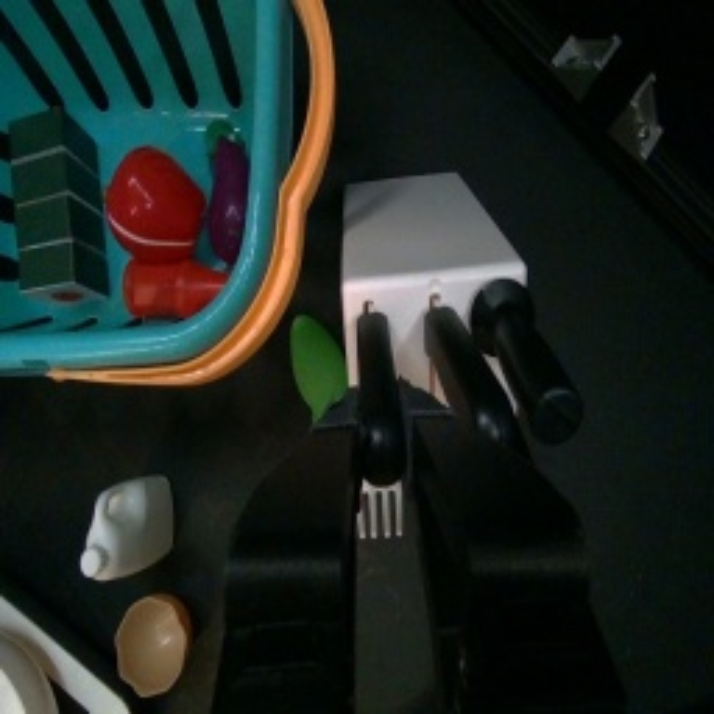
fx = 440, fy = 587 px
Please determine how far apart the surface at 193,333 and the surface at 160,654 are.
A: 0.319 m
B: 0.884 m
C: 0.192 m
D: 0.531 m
C
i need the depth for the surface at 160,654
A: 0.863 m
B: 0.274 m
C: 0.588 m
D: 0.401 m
B
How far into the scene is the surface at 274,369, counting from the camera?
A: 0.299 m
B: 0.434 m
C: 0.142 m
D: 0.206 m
A
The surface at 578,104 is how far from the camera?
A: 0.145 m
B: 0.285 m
B
